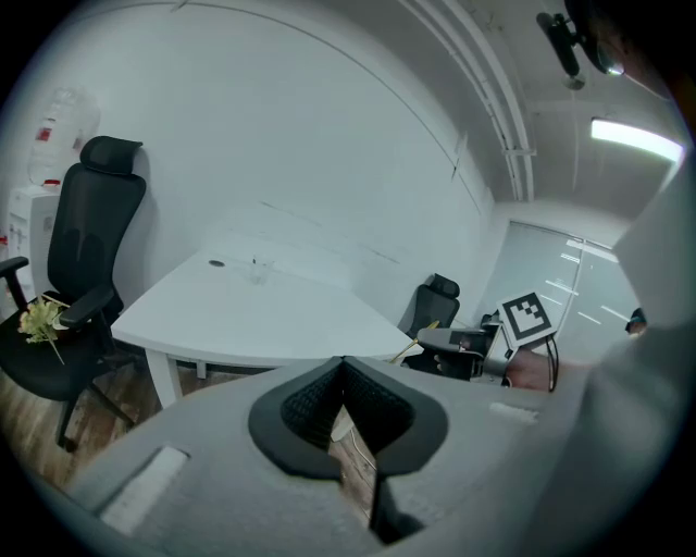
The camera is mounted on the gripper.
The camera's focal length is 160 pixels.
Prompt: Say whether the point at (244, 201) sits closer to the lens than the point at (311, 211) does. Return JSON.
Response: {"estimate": true}

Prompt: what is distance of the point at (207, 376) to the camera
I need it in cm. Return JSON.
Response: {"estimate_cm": 78.5}

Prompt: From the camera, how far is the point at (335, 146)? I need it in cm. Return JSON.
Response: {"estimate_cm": 75.2}

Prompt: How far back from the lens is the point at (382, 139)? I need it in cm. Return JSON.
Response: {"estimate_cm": 85.4}

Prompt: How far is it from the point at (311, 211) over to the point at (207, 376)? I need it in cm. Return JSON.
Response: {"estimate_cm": 125.1}

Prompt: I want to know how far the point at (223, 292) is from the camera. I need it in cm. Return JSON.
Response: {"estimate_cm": 43.0}

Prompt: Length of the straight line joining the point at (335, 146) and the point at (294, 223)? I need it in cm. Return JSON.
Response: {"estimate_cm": 48.5}

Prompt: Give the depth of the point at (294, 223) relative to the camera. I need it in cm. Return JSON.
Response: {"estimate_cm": 79.9}

